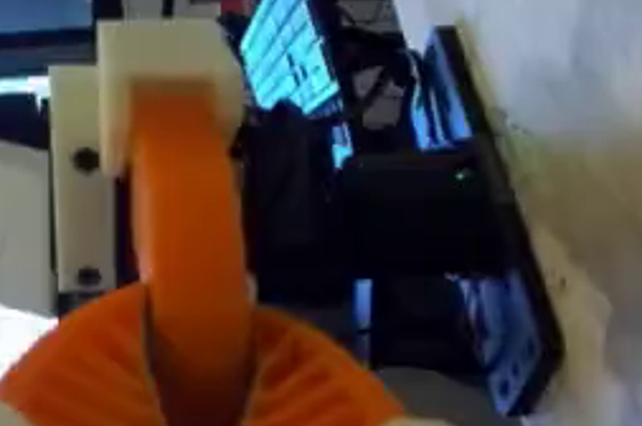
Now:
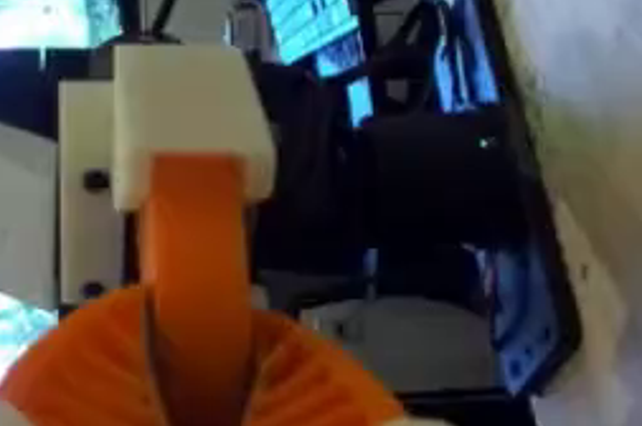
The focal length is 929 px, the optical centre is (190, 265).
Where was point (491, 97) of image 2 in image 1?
[464, 134]
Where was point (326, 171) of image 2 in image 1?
[308, 201]
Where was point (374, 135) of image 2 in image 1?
[355, 173]
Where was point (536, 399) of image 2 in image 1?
[527, 419]
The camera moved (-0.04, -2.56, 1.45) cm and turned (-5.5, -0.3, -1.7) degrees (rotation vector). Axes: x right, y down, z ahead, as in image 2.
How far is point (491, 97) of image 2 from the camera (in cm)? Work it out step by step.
Match in image 1: (464, 134)
Lens distortion: small
With the camera's turn undone = (464, 134) rotated by (5.5, 0.3, 1.7) degrees = (479, 50)
Parallax in y = 50 − 97 = -47 px
Pixels from centre = 50 − 265 = -215 px
Depth = (focal length × move down − pixels from centre × move ahead) ÷ parallax = (929 × (-2.56) − (-215) × 1.45) ÷ (-47) = (-2378.24 − (-311.75)) ÷ (-47) = -2066.49 ÷ (-47) = 44.0 cm
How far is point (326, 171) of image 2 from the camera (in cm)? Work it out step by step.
Match in image 1: (308, 201)
Lens distortion: small
With the camera's turn undone = (308, 201) rotated by (5.5, 0.3, 1.7) degrees = (317, 114)
Parallax in y = 114 − 171 = -57 px
Pixels from centre = 114 − 265 = -151 px
Depth = (focal length × move down − pixels from centre × move ahead) ÷ parallax = (929 × (-2.56) − (-151) × 1.45) ÷ (-57) = (-2378.24 − (-218.95)) ÷ (-57) = -2159.29 ÷ (-57) = 37.9 cm
